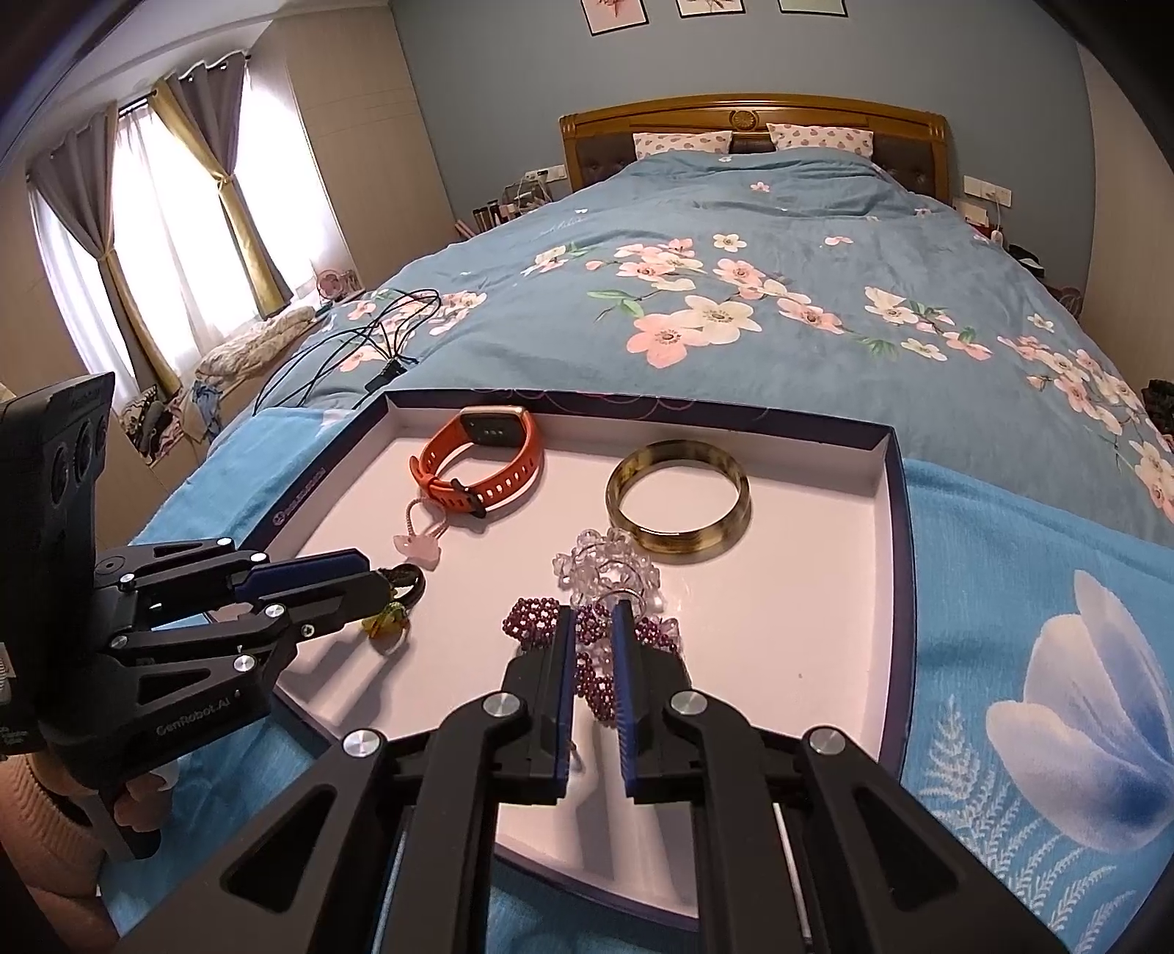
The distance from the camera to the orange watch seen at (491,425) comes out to 23.6 centimetres.
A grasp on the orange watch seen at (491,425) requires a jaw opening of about 6.4 centimetres.
